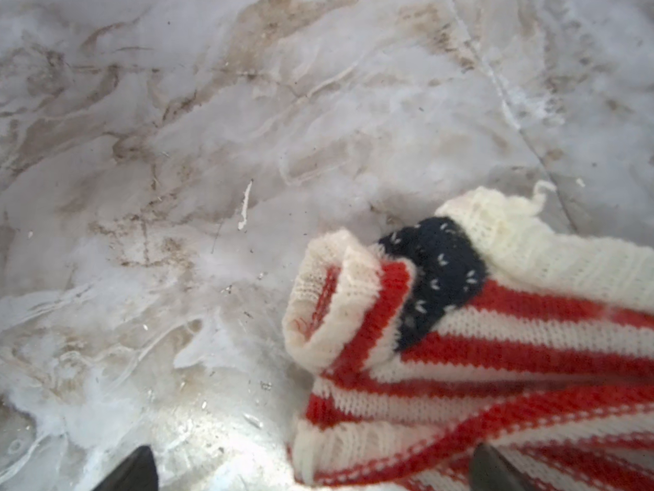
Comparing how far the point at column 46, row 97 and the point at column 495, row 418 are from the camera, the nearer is the point at column 495, row 418.
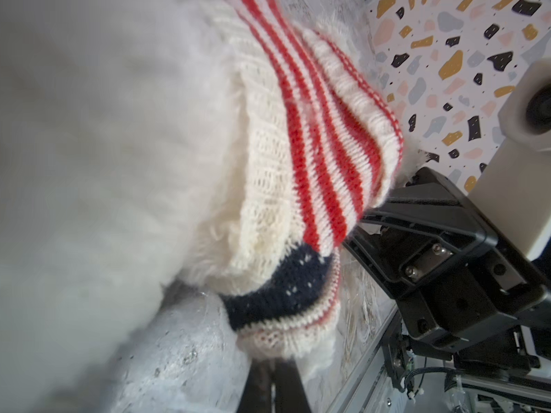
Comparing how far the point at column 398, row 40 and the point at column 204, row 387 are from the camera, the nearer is the point at column 204, row 387.
